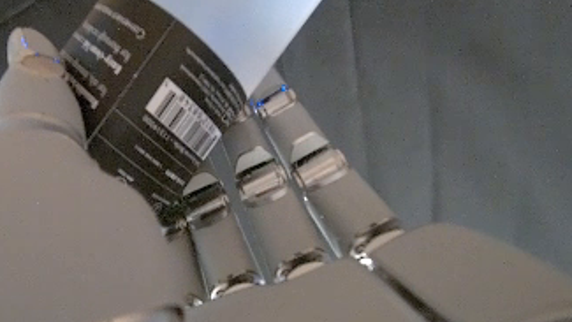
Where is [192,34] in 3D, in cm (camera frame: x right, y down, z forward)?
(-2.4, -3.0, 9.9)

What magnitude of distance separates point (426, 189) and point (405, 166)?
0.043 meters

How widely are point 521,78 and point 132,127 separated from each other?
553 millimetres

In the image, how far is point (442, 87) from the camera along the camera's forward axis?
1.902 ft

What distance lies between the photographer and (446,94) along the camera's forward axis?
0.582m

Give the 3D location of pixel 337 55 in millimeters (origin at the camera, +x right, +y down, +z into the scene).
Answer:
(62, -135, 599)

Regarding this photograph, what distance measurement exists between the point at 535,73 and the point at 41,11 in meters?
0.843

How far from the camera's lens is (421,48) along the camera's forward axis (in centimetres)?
56.9

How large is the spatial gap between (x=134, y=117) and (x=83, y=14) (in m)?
0.759

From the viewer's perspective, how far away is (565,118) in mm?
558

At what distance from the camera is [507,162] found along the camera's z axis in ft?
1.946

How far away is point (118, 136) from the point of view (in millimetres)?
96

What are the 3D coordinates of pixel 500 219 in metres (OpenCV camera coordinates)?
(0.276, 0.076, 0.622)

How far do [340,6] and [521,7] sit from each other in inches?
7.59

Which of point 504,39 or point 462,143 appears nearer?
point 504,39

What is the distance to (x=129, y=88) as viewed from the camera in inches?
3.73

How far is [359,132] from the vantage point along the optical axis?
634 millimetres

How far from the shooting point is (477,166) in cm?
60.5

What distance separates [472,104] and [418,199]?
0.142 meters
